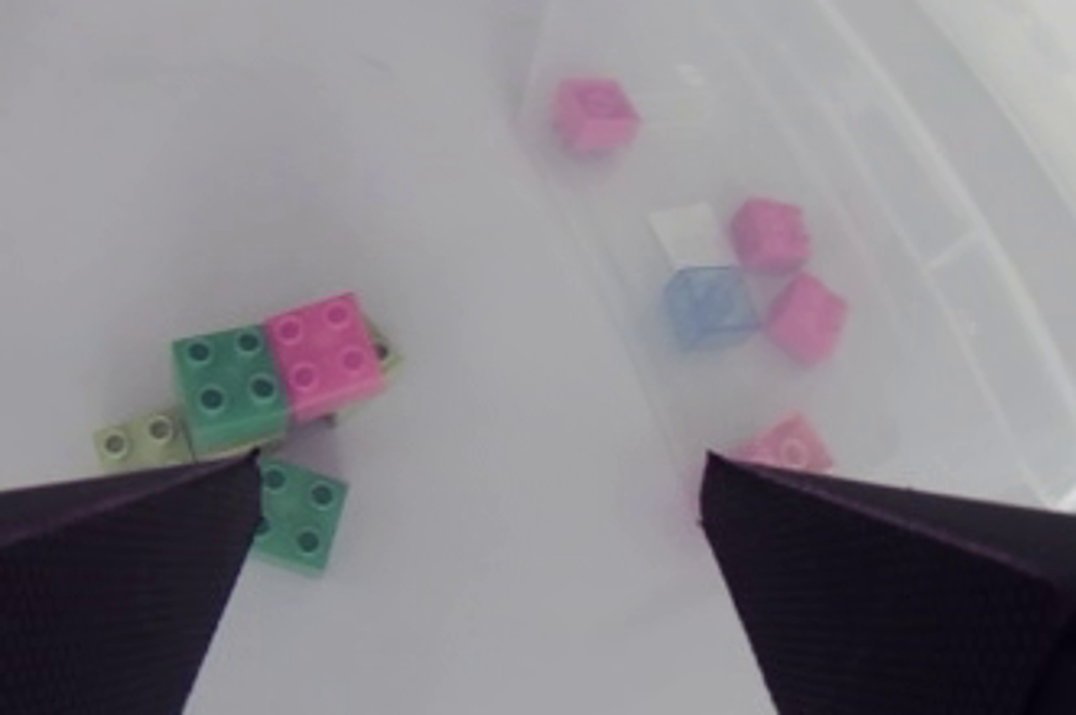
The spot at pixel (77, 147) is 0 cm above the table.
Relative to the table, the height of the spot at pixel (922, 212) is 17 cm.
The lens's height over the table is 25 cm.
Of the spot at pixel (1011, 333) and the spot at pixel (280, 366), the spot at pixel (1011, 333) is higher.
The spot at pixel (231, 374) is 4 cm above the table.
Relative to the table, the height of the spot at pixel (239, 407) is 4 cm.
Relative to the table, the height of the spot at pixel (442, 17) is 0 cm.
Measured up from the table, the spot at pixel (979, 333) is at 17 cm.
